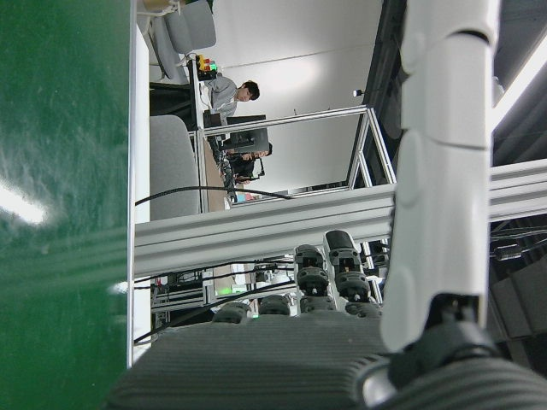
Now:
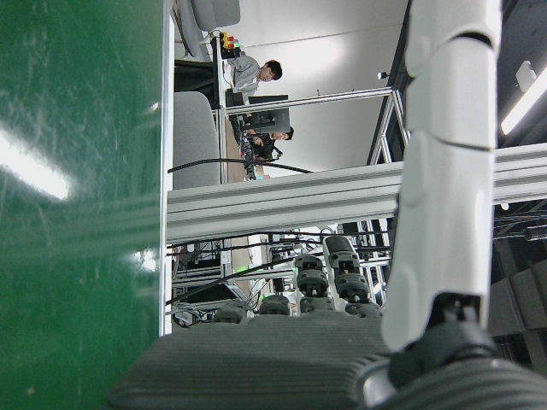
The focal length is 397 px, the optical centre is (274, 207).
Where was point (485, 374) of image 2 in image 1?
on the gripper
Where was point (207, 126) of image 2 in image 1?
[184, 150]
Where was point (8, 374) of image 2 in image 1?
out of view
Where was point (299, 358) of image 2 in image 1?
on the gripper
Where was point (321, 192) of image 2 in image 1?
[298, 219]
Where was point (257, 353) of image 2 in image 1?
on the gripper
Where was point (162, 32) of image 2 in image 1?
[131, 63]
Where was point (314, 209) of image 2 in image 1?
[291, 236]
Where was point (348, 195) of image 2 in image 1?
[324, 221]
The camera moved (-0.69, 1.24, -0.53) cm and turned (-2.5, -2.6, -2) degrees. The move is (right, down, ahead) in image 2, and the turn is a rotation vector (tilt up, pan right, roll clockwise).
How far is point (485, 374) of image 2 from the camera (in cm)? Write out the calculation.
In image 1: it moves with the camera, so can't triangulate
Estimated depth ≈ 6.0 cm
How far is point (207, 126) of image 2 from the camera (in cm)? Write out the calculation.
In image 1: (184, 150)
Lens distortion: small
With the camera's turn undone = (184, 150) rotated by (2.5, 2.6, 2) degrees = (205, 130)
Parallax in y = 130 − 126 = 4 px, too small to triangulate
Estimated depth ≈ 153.1 cm
